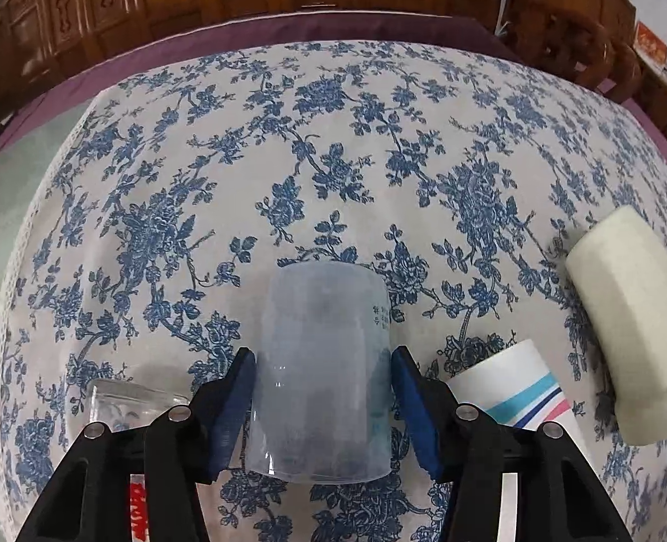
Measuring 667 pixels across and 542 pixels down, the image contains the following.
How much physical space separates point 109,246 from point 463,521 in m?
0.245

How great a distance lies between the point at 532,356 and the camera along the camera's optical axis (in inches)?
4.09

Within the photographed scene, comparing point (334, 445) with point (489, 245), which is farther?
point (489, 245)

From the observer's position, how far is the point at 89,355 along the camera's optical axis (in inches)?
5.72

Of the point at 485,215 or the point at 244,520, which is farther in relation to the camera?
the point at 485,215

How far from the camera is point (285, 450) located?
0.295 ft

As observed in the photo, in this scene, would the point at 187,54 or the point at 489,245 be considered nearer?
the point at 489,245

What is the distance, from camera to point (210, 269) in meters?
0.174

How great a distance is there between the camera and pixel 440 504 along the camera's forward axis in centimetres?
11.7

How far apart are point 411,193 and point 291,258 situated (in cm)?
9.3

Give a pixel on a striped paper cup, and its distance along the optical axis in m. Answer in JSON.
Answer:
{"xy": [519, 397], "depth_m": 0.093}

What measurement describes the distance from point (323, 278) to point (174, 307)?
0.339 feet

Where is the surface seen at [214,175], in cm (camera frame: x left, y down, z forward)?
(8.8, -7.1, 20.7)

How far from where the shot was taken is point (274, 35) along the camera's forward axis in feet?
1.896

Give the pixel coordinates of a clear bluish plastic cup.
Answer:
(323, 367)

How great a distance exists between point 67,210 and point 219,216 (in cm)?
17.1

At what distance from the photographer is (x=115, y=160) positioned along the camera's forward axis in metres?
0.223

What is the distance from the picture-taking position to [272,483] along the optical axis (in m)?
0.123

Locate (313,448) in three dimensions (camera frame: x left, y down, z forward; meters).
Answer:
(0.006, 0.059, 0.089)
